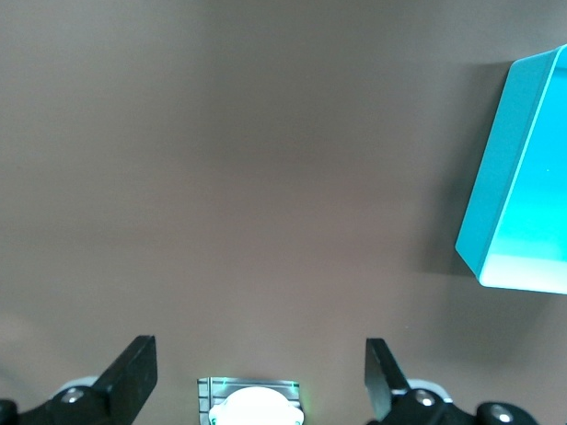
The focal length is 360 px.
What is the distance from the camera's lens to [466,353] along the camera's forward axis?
671mm

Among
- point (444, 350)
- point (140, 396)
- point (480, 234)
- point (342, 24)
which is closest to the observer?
point (140, 396)

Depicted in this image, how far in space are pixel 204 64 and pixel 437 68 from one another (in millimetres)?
331

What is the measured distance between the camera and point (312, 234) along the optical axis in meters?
0.587

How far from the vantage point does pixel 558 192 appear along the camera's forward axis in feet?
1.852

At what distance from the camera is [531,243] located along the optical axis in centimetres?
59.3

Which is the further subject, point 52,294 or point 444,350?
point 444,350

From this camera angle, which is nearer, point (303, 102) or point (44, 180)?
point (303, 102)

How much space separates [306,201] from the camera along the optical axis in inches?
22.41

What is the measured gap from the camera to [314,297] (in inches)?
24.68

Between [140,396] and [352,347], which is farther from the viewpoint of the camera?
[352,347]

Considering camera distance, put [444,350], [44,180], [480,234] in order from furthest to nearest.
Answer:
[444,350] → [44,180] → [480,234]

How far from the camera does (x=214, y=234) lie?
587 millimetres

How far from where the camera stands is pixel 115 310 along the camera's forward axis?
0.634 metres

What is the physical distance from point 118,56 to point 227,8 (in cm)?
16.7

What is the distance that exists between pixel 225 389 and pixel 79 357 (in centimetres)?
28.2

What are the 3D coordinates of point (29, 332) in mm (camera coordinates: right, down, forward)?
(-465, 220, 649)

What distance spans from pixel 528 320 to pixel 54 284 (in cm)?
85.7

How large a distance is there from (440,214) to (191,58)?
450 millimetres

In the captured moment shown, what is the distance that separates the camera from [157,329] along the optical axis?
648 millimetres

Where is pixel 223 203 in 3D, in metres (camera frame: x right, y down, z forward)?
(-0.096, -0.014, 0.569)

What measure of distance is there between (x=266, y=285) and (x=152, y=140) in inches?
11.83

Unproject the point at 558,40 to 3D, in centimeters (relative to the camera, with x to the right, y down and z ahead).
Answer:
(38.5, -24.1, 49.4)
